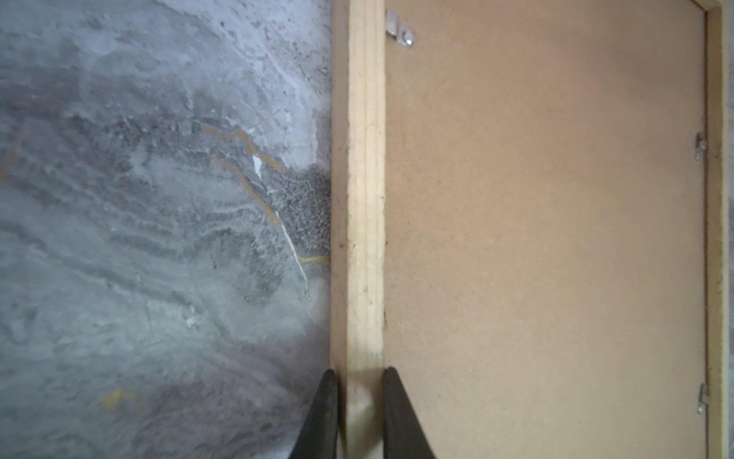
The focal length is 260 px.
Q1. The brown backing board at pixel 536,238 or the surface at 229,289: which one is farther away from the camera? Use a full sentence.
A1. Looking at the brown backing board at pixel 536,238 and the surface at 229,289, the one further back is the brown backing board at pixel 536,238.

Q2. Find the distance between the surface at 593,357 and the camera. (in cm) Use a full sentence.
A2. The surface at 593,357 has a depth from the camera of 13.8 centimetres.

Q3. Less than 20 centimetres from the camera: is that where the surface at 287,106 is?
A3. Yes

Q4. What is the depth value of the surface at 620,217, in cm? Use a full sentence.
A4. The surface at 620,217 has a depth from the camera of 14.6 centimetres.

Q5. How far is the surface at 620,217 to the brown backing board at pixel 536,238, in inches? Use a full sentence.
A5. The surface at 620,217 and the brown backing board at pixel 536,238 sit about 2.5 inches from each other.

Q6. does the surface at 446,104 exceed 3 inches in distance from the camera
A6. Yes

